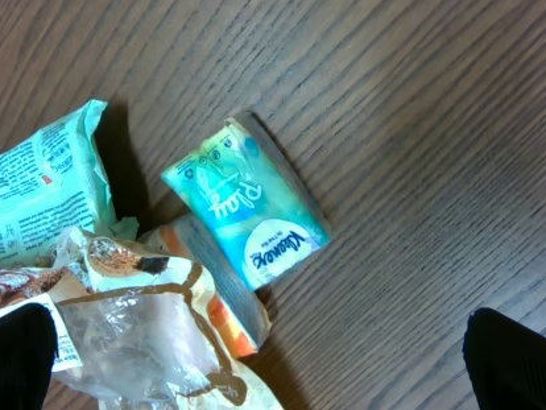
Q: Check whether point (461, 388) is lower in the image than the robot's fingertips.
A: Yes.
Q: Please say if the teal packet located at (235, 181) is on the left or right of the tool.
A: Left, no doubt.
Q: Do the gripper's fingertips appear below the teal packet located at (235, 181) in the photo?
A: Yes.
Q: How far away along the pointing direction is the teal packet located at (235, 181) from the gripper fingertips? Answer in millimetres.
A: Roughly 105 mm.
